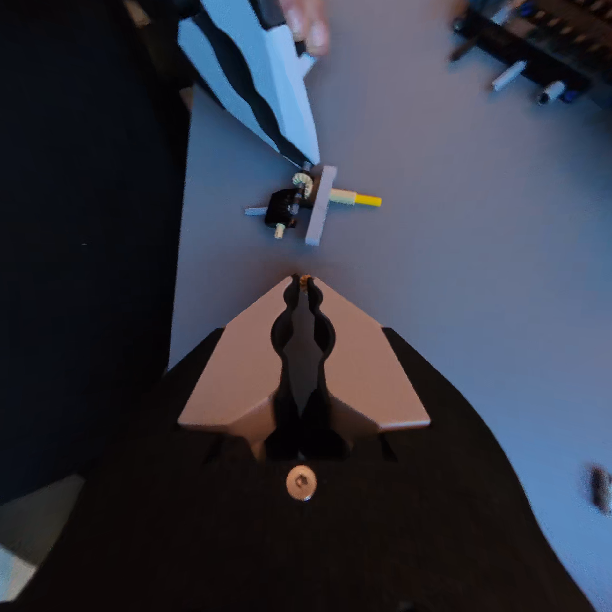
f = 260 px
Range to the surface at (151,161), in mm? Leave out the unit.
205
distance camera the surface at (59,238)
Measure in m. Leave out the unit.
0.162
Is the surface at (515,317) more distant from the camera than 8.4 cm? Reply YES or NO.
YES
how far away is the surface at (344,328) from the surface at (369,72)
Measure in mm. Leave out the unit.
188
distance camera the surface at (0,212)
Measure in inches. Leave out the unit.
5.7
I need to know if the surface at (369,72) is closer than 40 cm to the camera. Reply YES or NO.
YES
